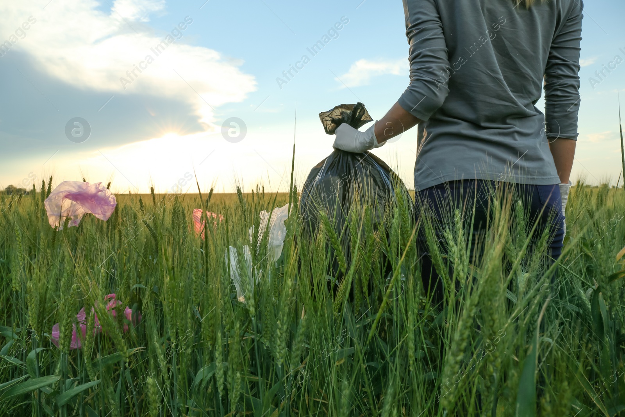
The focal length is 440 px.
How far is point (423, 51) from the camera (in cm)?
112.8
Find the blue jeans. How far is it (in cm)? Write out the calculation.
Position in the image: (482, 198)
Edges: (419, 228), (561, 204)
Span in the image = √((561 - 419)² + (228 - 204)²) = 144 px
Real span ≈ 35.7 cm
Depth = focal length × real span / span in the image = 440 × 35.7 / 144 = 109.1 cm
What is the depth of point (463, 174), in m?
1.079
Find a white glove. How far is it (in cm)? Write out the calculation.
Position in the image: (564, 199)
Edges: (564, 234), (565, 184)
Span in the image = √((565 - 564)² + (234 - 184)²) = 50 px
Real span ≈ 17.6 cm
Depth = focal length × real span / span in the image = 440 × 17.6 / 50 = 154.9 cm
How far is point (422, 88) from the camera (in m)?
1.112
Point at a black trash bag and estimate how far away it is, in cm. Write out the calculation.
Position in the image: (348, 185)
Edges: (338, 279), (359, 102)
Span in the image = √((359 - 338)² + (279 - 102)²) = 178 px
Real span ≈ 55.2 cm
Depth = focal length × real span / span in the image = 440 × 55.2 / 178 = 136.4 cm
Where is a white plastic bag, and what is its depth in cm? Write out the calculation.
Position in the image: (247, 252)
Edges: (237, 297), (287, 204)
Span in the image = √((287 - 237)² + (297 - 204)²) = 106 px
Real span ≈ 31.8 cm
Depth = focal length × real span / span in the image = 440 × 31.8 / 106 = 132.0 cm
